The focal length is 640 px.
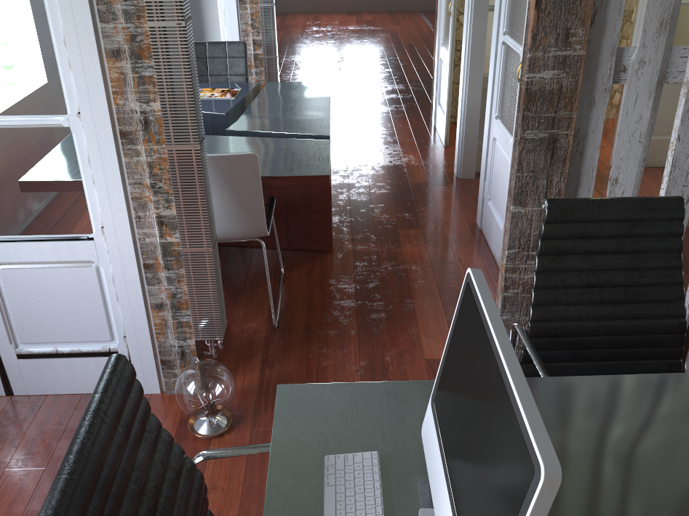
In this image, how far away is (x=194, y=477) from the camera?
1493mm

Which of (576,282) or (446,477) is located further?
(576,282)

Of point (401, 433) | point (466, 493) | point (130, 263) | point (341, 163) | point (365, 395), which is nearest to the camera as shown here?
point (466, 493)

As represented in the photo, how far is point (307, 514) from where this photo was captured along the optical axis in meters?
1.31

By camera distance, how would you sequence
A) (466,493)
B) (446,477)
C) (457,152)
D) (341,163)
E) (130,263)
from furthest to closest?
1. (341,163)
2. (457,152)
3. (130,263)
4. (446,477)
5. (466,493)

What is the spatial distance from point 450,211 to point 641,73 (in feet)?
7.08

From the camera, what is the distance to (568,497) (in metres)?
1.33

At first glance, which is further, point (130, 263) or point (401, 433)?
point (130, 263)

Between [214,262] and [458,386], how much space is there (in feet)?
4.58

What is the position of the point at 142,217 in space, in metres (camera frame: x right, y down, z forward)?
(-0.72, -0.14, 2.29)

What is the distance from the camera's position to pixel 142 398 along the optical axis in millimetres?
1351

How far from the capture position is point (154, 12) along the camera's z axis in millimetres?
1922

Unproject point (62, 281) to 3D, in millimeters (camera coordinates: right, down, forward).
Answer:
(-1061, 88, 2457)

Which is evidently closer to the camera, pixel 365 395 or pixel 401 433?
pixel 401 433

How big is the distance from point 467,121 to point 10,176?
3.01 metres

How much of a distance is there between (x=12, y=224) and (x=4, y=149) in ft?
0.95

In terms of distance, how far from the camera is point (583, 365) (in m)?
2.05

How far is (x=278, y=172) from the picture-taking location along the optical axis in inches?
119

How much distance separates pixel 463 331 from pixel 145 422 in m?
0.68

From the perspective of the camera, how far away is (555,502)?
133 centimetres

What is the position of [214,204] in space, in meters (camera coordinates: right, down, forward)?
(-0.55, -0.23, 2.71)

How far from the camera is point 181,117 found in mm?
2088

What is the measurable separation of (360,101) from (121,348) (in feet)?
14.1
